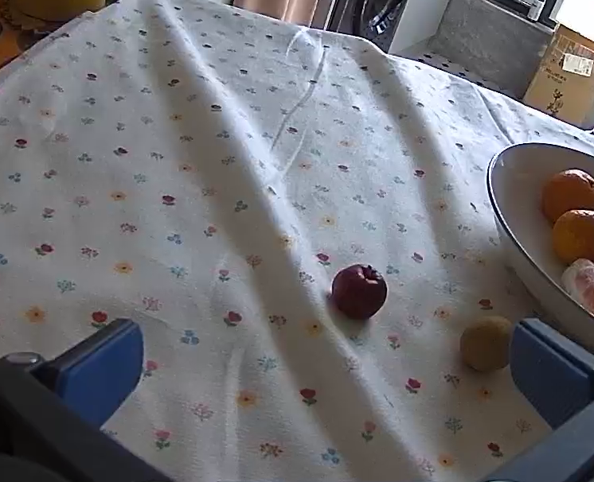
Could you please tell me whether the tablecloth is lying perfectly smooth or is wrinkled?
Wrinkled, with raised creases

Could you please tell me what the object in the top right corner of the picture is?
A brown cardboard box

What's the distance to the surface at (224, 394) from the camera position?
I'd estimate 218 mm.

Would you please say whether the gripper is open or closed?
The gripper is open, with its two blue-padded fingers spread wide apart.

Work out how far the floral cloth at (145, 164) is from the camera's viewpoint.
307 mm.

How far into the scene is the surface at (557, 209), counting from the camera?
That's 361 mm.

